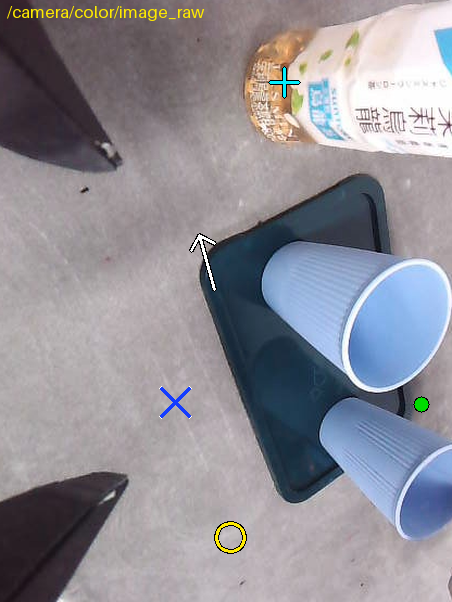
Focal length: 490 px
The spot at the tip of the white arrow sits 332 millimeters from the camera.
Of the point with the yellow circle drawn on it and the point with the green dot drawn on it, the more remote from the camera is the point with the green dot drawn on it.
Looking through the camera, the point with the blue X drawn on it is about 364 millimeters away.
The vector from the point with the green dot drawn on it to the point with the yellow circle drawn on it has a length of 234 millimeters.
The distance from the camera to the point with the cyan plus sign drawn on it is 277 millimeters.
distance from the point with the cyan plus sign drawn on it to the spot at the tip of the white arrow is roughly 106 millimeters
